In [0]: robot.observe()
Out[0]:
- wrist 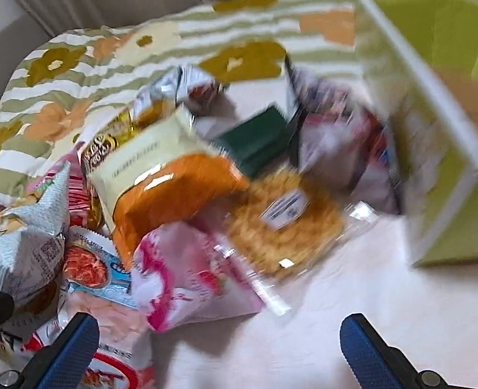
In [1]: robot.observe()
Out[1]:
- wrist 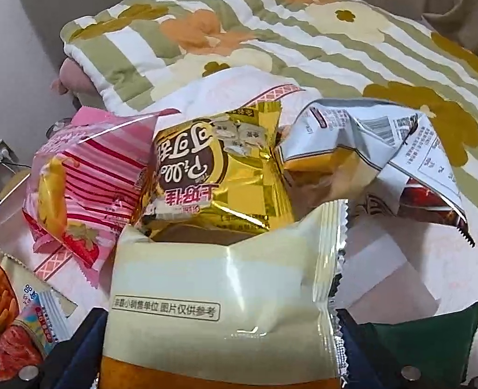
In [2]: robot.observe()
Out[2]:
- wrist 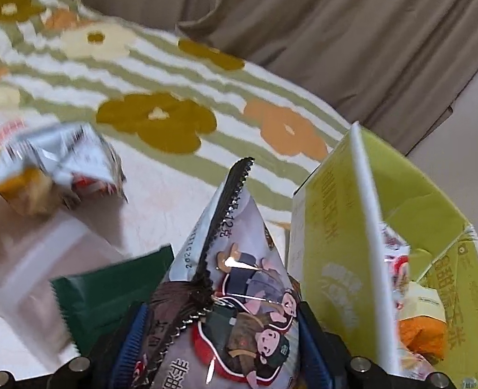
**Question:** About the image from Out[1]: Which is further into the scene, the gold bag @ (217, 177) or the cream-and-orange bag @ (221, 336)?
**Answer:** The gold bag.

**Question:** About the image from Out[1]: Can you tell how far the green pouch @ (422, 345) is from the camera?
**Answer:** Approx. 9.1 cm.

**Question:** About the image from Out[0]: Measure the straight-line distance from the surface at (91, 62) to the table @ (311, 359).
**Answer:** Approx. 121.6 cm.

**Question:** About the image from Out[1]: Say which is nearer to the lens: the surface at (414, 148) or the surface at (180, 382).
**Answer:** The surface at (180, 382).

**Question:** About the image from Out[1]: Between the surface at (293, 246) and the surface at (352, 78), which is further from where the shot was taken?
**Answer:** The surface at (352, 78).

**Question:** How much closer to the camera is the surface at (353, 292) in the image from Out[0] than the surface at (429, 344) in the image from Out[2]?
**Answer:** 4.7 cm.

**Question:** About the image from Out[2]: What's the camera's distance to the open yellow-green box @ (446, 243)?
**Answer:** Approx. 33.2 cm.

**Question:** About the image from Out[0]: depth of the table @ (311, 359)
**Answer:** Approx. 16.8 cm.

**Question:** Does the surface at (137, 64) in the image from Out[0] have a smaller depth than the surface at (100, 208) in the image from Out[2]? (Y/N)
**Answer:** N.

